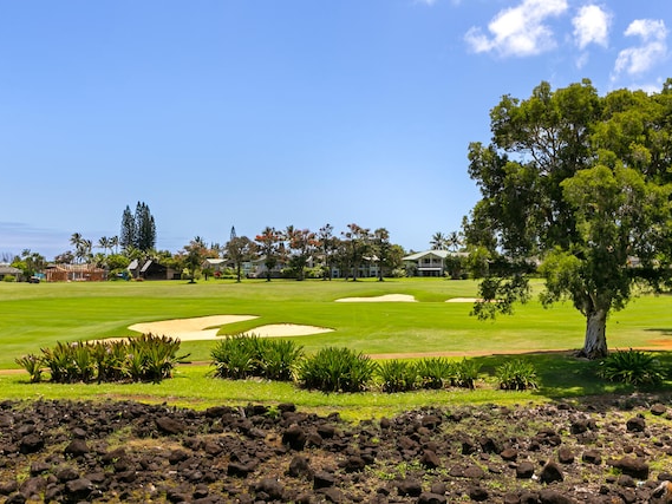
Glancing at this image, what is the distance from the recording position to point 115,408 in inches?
463

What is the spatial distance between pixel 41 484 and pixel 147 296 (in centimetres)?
5714

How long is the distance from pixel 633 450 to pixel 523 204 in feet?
34.4

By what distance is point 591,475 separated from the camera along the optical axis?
9.41 m

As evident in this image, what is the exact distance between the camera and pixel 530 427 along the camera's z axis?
11670mm

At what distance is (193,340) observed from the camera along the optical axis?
27.5m

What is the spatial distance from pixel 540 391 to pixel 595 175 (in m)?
5.93

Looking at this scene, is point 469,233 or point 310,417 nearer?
point 310,417

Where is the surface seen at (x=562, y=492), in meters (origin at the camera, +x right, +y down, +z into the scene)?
(3.38, 3.59, 8.64)

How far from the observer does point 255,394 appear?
47.9ft

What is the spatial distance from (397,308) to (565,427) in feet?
107

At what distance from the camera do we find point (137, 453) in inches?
376

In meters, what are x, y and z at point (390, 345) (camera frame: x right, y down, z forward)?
(2.39, 4.10, 25.67)

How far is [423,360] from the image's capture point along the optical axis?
722 inches

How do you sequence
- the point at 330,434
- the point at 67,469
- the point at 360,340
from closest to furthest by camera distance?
the point at 67,469
the point at 330,434
the point at 360,340

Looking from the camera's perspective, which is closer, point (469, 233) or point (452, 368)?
point (452, 368)

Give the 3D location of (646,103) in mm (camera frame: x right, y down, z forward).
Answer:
(9726, -4658, 18087)

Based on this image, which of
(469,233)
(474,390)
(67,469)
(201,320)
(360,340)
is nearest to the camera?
(67,469)

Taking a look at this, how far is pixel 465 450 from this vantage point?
33.4 feet

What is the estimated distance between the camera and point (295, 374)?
16.4 meters

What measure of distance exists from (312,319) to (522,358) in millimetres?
16606

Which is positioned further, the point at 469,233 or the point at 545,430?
the point at 469,233

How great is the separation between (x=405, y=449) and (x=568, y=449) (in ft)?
9.51
